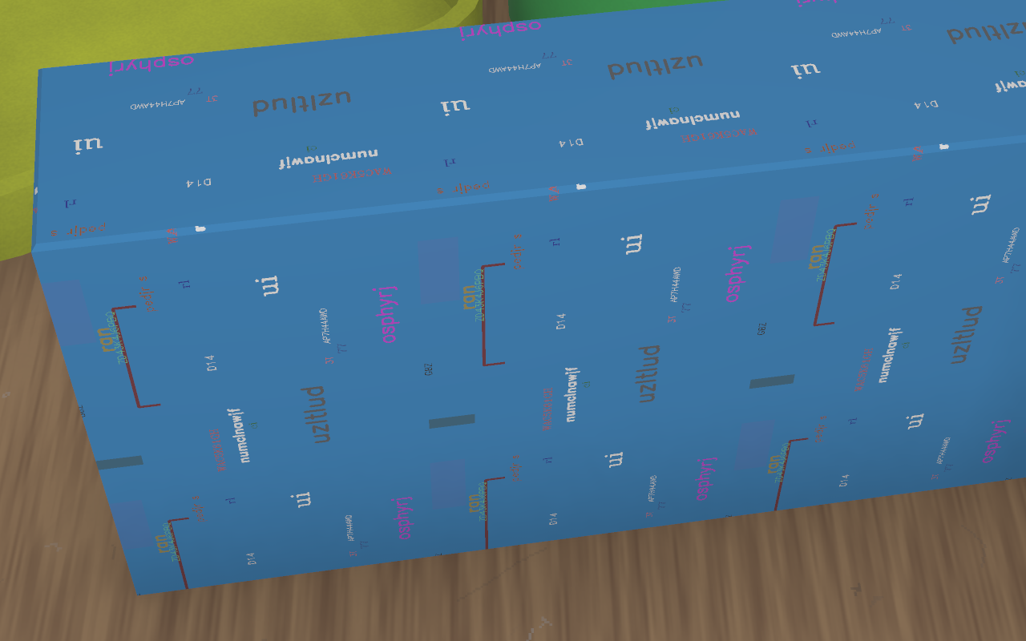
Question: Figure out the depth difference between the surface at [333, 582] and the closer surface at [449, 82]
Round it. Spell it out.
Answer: five centimetres

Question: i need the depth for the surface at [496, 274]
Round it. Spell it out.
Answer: twenty-five centimetres

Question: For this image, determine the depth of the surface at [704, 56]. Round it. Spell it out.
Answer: twenty-six centimetres

